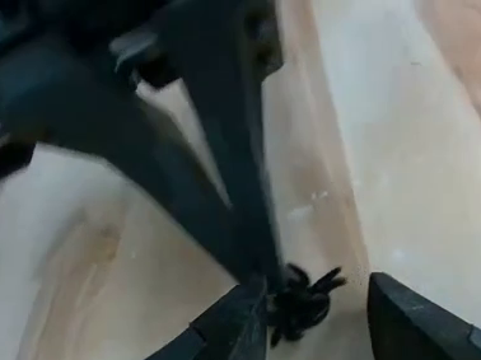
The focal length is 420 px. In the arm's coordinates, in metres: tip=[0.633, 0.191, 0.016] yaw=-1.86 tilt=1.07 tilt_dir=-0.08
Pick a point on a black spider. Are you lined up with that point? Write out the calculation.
Black spider: pixel (299, 309)
Where the gripper would land if it went straight down: (330, 305)
Gap right in the picture ≈ -0.008 m
Gap up in the picture ≈ -0.001 m
Picture right, in the arm's axes = (cos(yaw), sin(yaw)) = (cos(-1.86), sin(-1.86)) = (-0.285, -0.958)
Picture up, in the arm's axes = (-sin(yaw), cos(yaw)) = (0.958, -0.285)
Move = gap right × picture right + gap up × picture up = -0.008 × (-0.285, -0.958) + (-0.001) × (0.958, -0.285) = (0.001, 0.008) m
Goal = tip + move = (0.633, 0.191) + (0.001, 0.008) = (0.634, 0.199) m
Length of the move = √(0.001² + 0.008²) = 0.008 m
Lined up (within 0.02 m)? 0.008 < 0.02, so yes
